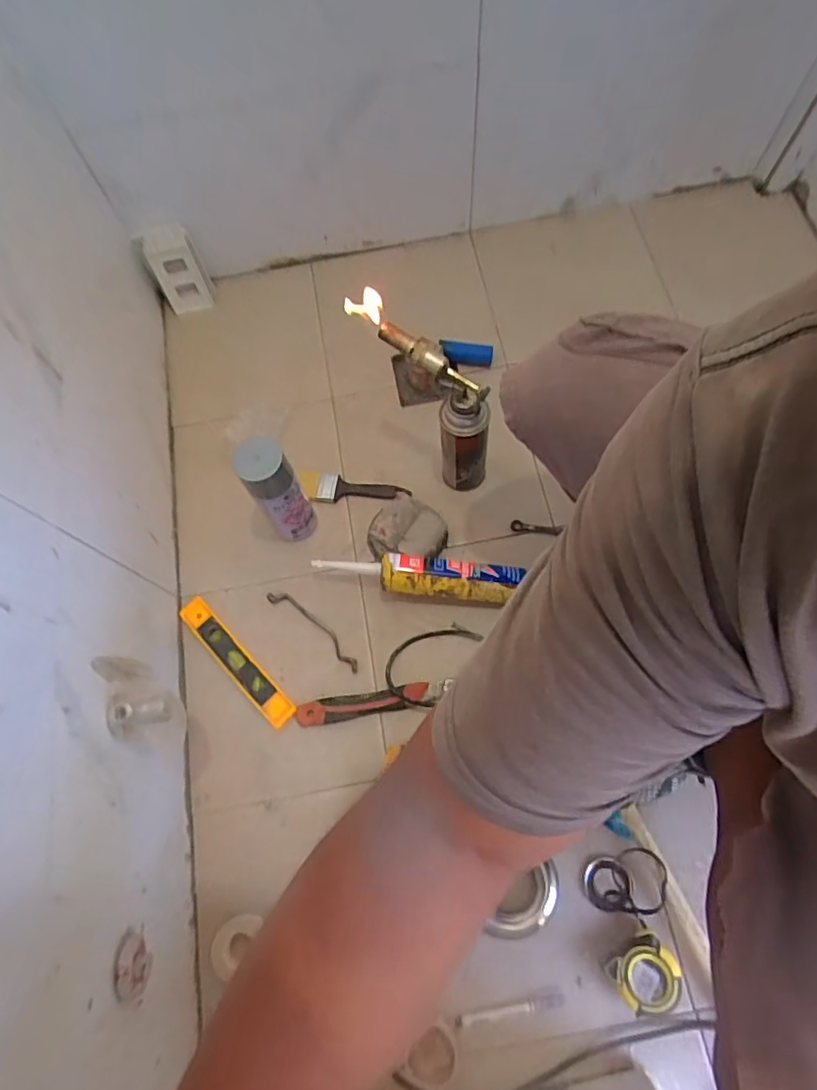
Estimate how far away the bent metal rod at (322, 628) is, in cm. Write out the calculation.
Edge pixels: (269, 592), (358, 668)
Actual size: about 16.7 cm
Apparent size = sqrt((358 - 269)^2 + (668 - 592)^2) = 117 px
Focal length: about 570 px
Distance from the camera = focal length * actual size / apparent size = 570 * 16.7 / 117 = 81.4 cm
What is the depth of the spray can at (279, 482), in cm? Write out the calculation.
Edge pixels: (246, 438), (302, 540)
Actual size: about 15.8 cm
Apparent size = sqrt((302 - 246)^2 + (540 - 438)^2) = 116 px
Distance from the camera = focal length * actual size / apparent size = 570 * 15.8 / 116 = 77.6 cm
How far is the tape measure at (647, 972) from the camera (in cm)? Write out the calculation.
Edge pixels: (623, 947), (676, 1007)
Actual size: about 9.1 cm
Apparent size = sqrt((676 - 623)^2 + (1007 - 947)^2) = 80 px
Distance from the camera = focal length * actual size / apparent size = 570 * 9.1 / 80 = 64.8 cm
